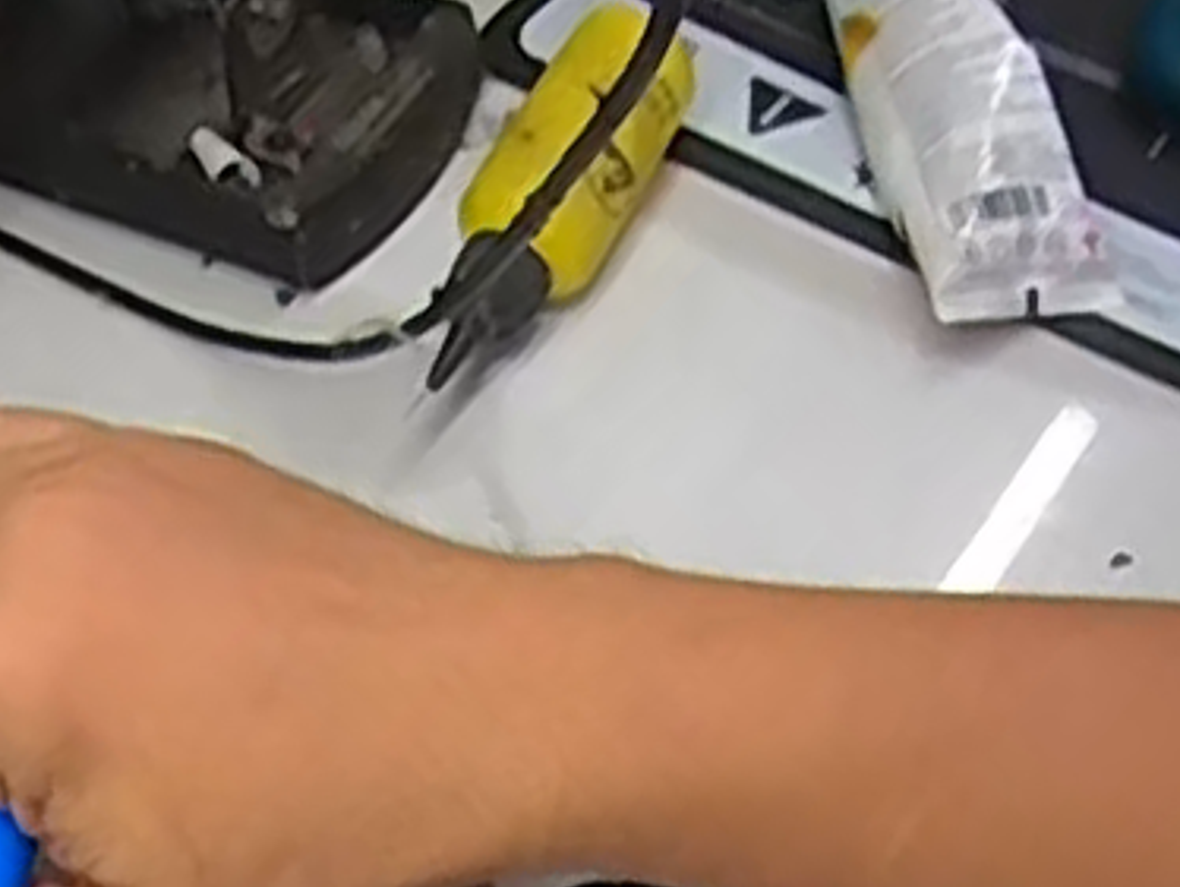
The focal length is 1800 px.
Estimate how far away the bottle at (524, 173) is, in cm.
44.9
